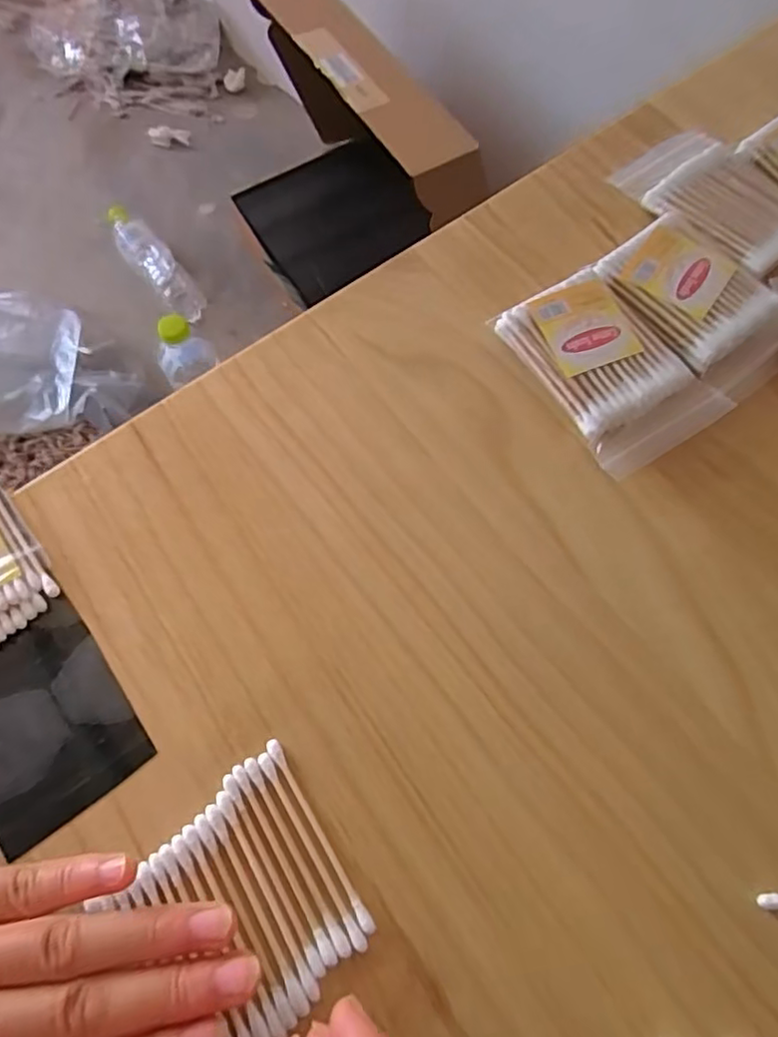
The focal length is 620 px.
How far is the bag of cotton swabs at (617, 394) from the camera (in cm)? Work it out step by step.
Opposite edges: (526, 300), (652, 461)
Physical span ≈ 9.2 cm
Span in pixels = √((652 - 526)² + (461 - 300)²) = 204 px
Distance = focal length × physical span / span in pixels = 620 × 9.2 / 204 = 28.0 cm
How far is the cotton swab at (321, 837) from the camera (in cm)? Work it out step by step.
Opposite edges: (266, 745), (366, 936)
Physical span ≈ 7.7 cm
Span in pixels = √((366 - 266)² + (936 - 745)²) = 216 px
Distance = focal length × physical span / span in pixels = 620 × 7.7 / 216 = 22.1 cm
